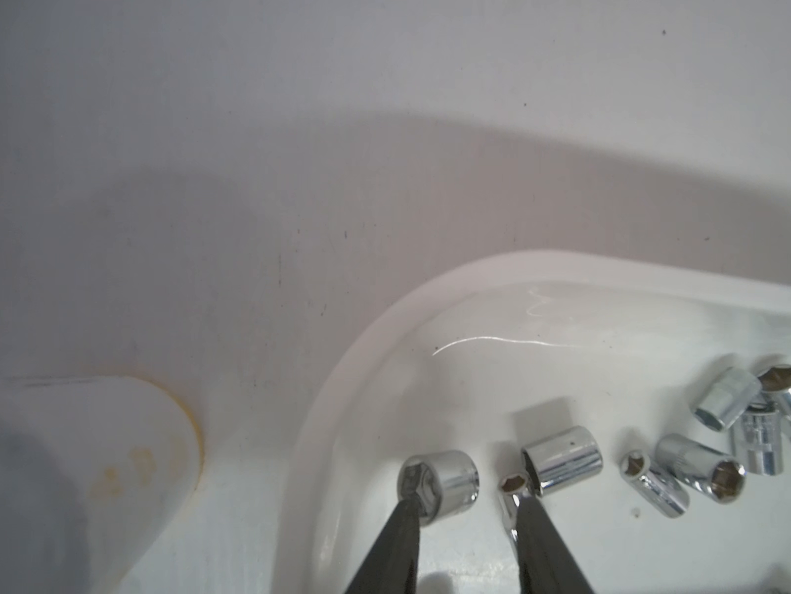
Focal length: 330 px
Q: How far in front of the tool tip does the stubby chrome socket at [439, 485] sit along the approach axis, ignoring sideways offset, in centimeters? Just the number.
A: 1.1
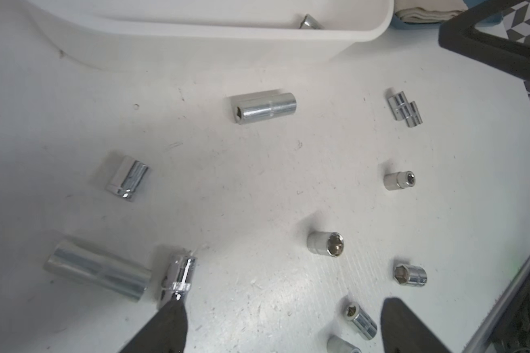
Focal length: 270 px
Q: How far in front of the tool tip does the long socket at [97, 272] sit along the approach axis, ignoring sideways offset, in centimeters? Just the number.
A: 3.2
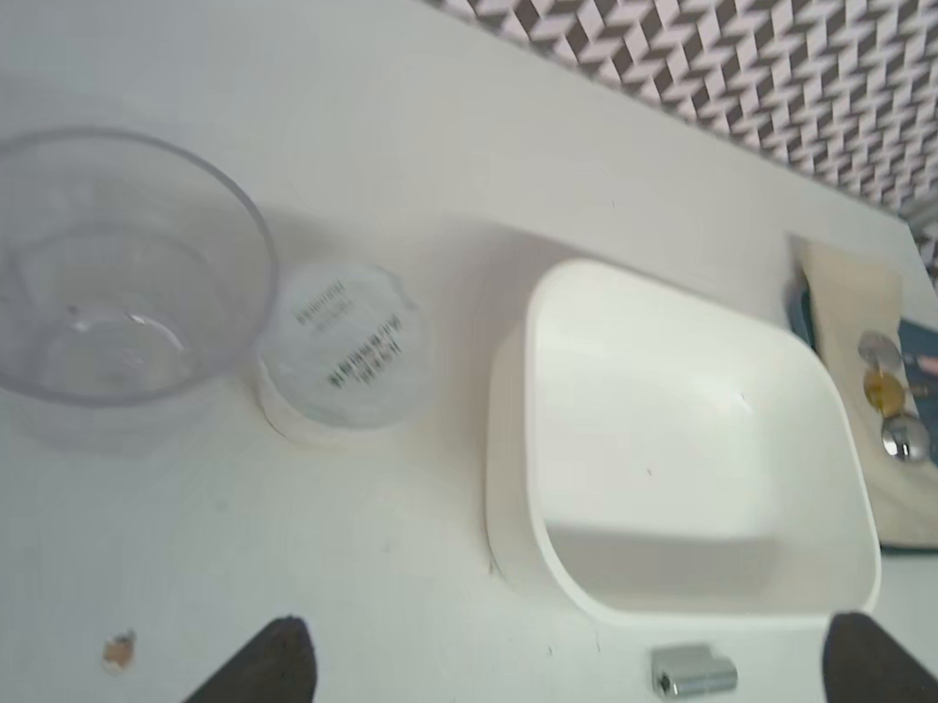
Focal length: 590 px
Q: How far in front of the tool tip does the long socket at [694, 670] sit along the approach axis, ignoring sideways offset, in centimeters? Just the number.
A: 13.5
